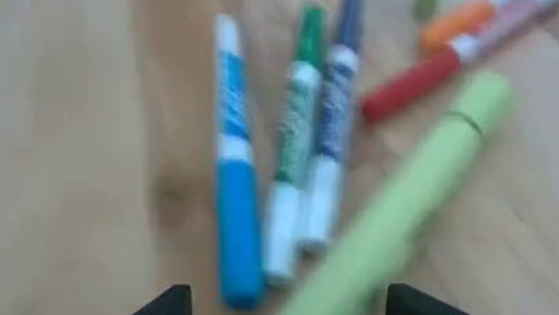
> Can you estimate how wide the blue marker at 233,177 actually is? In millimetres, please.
12 mm
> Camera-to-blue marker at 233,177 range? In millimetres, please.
140 mm
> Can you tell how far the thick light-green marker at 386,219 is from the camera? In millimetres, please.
122 mm
